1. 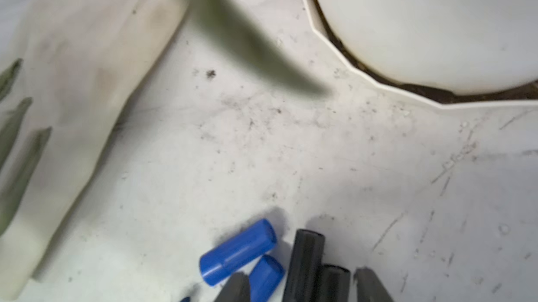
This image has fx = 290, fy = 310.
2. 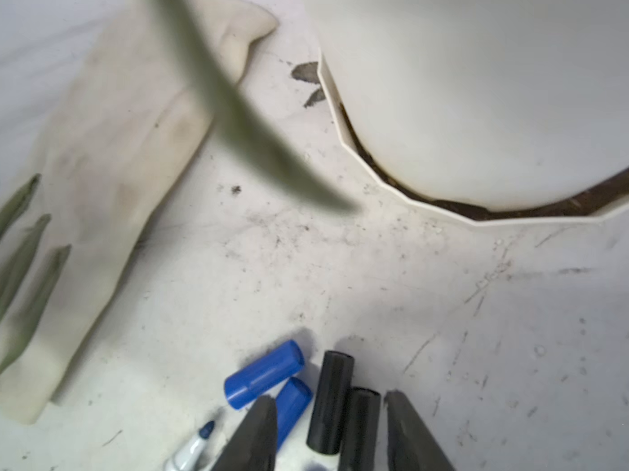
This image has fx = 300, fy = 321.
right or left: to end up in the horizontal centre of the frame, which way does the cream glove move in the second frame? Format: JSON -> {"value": "right"}
